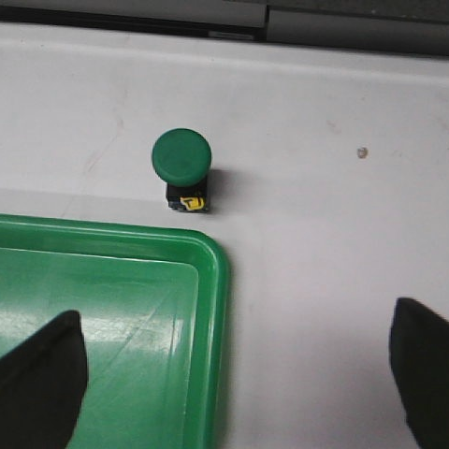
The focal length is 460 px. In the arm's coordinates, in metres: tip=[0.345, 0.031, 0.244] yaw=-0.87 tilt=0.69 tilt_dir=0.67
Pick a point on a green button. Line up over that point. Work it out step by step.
Green button: pixel (181, 154)
Where the gripper would land: (238, 362)
Gap right in the image ≈ -0.034 m
Gap up in the image ≈ 0.123 m
Image right, in the arm's axes = (cos(yaw), sin(yaw)) = (cos(-0.87), sin(-0.87)) = (0.645, -0.764)
Image up, in the arm's axes = (-sin(yaw), cos(yaw)) = (0.764, 0.645)
Move = gap right * image right + gap up * image up = -0.034 * (0.645, -0.764) + 0.123 * (0.764, 0.645) = (0.072, 0.105) m
Goal = tip + move = (0.345, 0.031) + (0.072, 0.105) = (0.417, 0.136) m
Length of the move = sqrt(0.072^2 + 0.105^2) = 0.127 m
Lined up before the move (within 0.02 m)? 0.127 >= 0.02, so no
